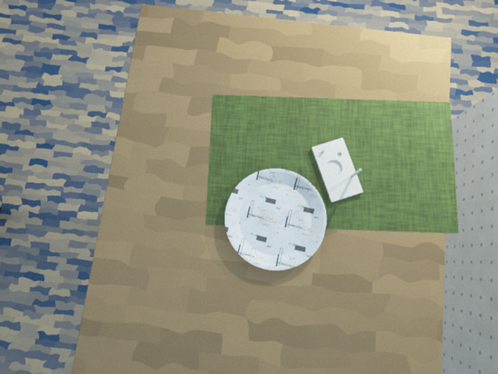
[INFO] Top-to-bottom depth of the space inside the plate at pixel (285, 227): 0.5 inches
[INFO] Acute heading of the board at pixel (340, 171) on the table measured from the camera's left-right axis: 72°
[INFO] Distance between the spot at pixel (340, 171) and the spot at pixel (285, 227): 7.0 inches
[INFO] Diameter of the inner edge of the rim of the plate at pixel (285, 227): 8.4 inches
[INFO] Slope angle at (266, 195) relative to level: 0°
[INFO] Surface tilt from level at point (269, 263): 23°
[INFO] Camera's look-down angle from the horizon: 79°
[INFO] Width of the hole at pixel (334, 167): 1.5 inches
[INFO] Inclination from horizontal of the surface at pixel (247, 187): 24°
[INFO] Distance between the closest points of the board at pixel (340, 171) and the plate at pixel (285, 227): 0.8 inches
